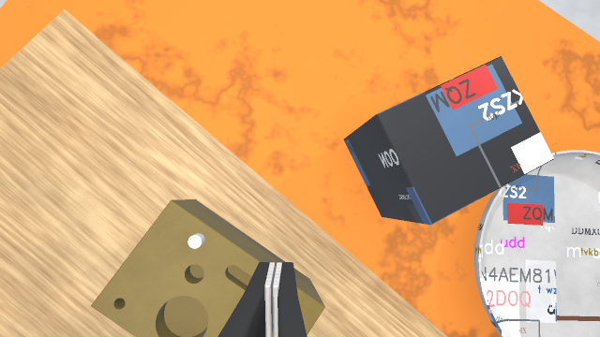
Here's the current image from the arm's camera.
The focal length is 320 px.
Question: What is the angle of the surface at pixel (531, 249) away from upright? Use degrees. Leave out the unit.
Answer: 90

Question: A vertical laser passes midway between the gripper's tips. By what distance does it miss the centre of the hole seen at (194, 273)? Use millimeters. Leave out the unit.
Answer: 55

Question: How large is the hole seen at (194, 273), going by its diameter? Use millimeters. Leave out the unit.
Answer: 13

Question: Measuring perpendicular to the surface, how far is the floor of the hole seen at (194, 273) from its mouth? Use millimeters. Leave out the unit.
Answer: 16

